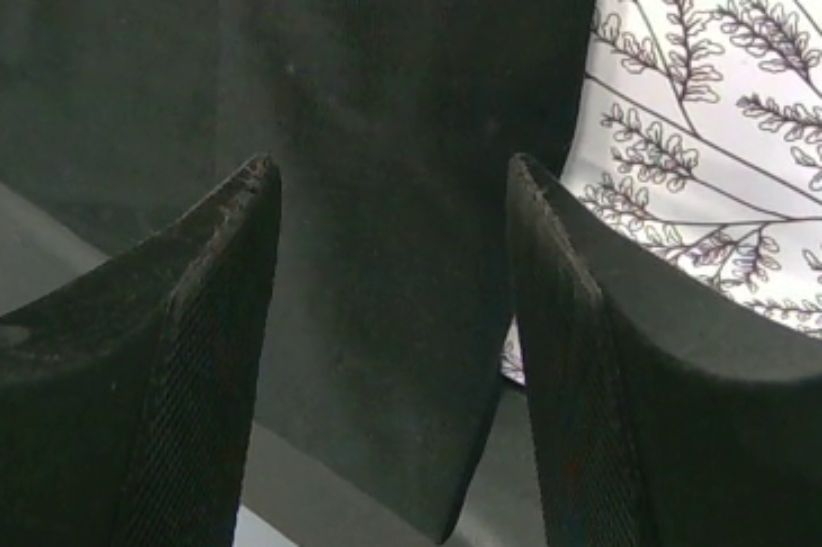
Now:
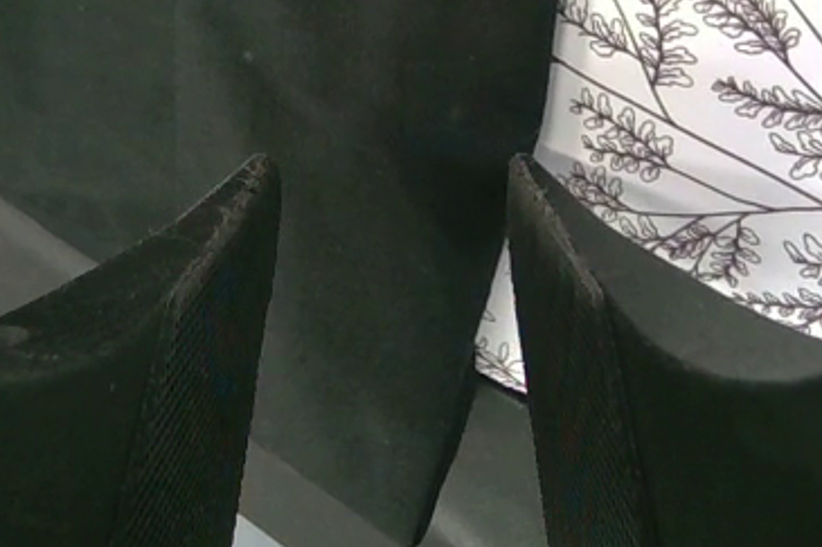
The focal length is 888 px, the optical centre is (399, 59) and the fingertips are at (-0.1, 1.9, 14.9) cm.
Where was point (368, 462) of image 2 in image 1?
[401, 459]
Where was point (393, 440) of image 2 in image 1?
[425, 437]
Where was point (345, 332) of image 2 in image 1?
[380, 333]
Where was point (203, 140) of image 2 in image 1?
[242, 149]
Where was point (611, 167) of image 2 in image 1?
[638, 178]
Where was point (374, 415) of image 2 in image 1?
[408, 413]
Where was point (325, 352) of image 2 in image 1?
[360, 352]
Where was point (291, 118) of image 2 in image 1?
[330, 128]
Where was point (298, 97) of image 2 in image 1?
[337, 109]
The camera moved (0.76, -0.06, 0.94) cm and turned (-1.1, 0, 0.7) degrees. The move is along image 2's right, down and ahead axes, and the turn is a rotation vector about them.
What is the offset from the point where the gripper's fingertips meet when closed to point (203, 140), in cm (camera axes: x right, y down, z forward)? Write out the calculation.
In image 1: (242, 149)
Lens distortion: small
Corrected for the turn = (242, 149) rotated by (1.1, 0, -0.7) degrees = (243, 134)
Disparity in x = 243 - 203 = 40 px
Pixels from centre = 243 - 399 = -156 px
Depth = (focal length * move right - pixels from centre * move ahead) / disparity = (888 * 0.76 - (-156) * 0.94) / 40 = (674.88 - (-146.64)) / 40 = 821.52 / 40 = 20.5 cm
Right of the camera = (x - centre x) * depth / focal length = (203 - 399) * 20.5 / 888 = -4.5 cm
Down from the camera = (y - centre y) * depth / focal length = (140 - 59) * 20.5 / 888 = 1.9 cm
From the fingertips = (right, down, depth) - fingertips = (-4.5, 1.9, 20.5) - (-0.1, 1.9, 14.9) = (-4.4, 0.0, 5.6) cm
Would the fingertips close on that exact spot? no
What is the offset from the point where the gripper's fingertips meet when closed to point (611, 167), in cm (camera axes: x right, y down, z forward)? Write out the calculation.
In image 1: (638, 178)
Lens distortion: small
Corrected for the turn = (638, 178) rotated by (1.1, 0, -0.7) degrees = (639, 158)
Disparity in x = 639 - 611 = 28 px
Pixels from centre = 639 - 399 = 240 px
Depth = (focal length * move right - pixels from centre * move ahead) / disparity = (888 * 0.76 - 240 * 0.94) / 28 = (674.88 - 225.6) / 28 = 449.28 / 28 = 16.0 cm
Right of the camera = (x - centre x) * depth / focal length = (611 - 399) * 16.0 / 888 = 3.8 cm
Down from the camera = (y - centre y) * depth / focal length = (167 - 59) * 16.0 / 888 = 1.9 cm
From the fingertips = (right, down, depth) - fingertips = (3.8, 1.9, 16.0) - (-0.1, 1.9, 14.9) = (3.9, 0.0, 1.1) cm
Would the fingertips close on that exact spot? maybe
